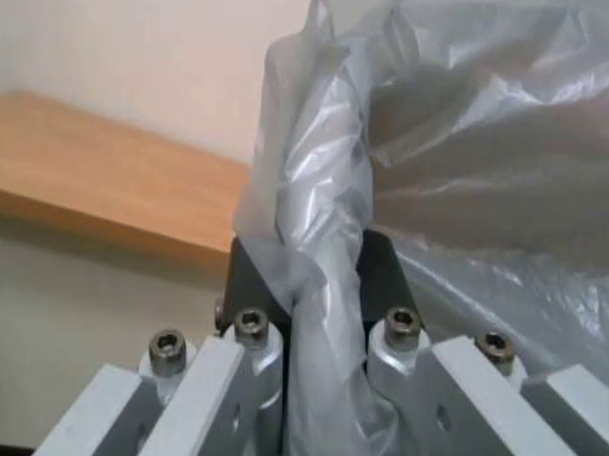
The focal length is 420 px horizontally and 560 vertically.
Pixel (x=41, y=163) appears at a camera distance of 32 centimetres.
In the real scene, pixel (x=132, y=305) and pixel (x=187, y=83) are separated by 36 centimetres, point to point.
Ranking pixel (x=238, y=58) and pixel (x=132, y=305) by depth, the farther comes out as pixel (x=238, y=58).
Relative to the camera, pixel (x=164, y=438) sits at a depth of 7 centimetres.
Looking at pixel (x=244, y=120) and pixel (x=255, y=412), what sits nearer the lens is pixel (x=255, y=412).
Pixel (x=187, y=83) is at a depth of 60 centimetres.
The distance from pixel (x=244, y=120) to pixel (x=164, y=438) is 59 centimetres.
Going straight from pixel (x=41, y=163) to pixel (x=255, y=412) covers 31 centimetres.
